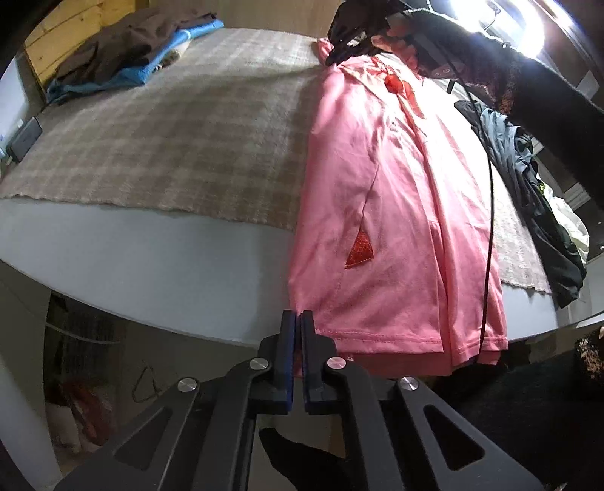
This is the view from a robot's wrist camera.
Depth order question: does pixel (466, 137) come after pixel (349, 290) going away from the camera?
Yes
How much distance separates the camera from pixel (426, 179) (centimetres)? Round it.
21 cm
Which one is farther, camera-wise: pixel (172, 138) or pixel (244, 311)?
Pixel (172, 138)
